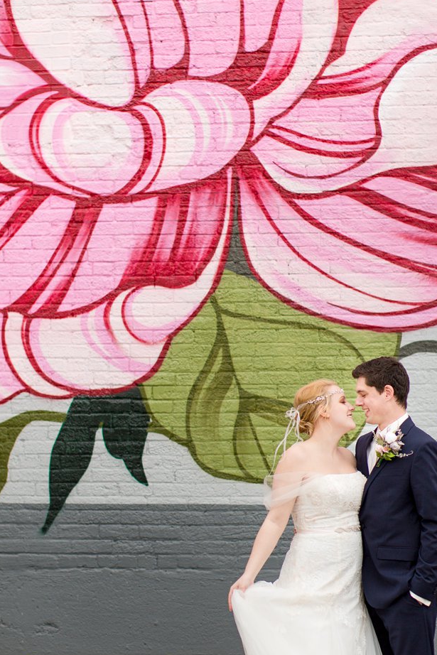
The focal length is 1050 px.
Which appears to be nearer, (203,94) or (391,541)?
(391,541)

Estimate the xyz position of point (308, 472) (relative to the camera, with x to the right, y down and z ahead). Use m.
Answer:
(0.36, 0.59, 4.26)

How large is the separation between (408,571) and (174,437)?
2.05m

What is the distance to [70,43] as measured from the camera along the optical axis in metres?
6.02

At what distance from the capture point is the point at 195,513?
5.85 metres

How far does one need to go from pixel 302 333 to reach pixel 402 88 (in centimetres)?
144

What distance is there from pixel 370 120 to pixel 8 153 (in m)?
2.06

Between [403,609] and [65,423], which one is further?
[65,423]

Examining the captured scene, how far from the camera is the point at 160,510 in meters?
5.87

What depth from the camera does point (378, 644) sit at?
4156mm

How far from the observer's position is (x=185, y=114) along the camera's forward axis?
594 centimetres

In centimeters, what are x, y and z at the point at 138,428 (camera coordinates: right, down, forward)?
(-45, 57, 589)

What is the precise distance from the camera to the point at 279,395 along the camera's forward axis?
19.1 ft

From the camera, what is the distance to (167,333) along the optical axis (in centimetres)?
590

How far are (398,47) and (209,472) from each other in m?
2.55

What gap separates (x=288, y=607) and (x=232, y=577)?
5.58 feet

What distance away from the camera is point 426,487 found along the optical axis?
4076 mm

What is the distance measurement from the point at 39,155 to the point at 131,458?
1801 mm

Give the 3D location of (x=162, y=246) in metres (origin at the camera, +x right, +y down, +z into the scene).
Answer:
(-0.31, -0.46, 5.93)

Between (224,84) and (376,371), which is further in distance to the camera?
(224,84)

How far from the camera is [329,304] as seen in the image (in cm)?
582
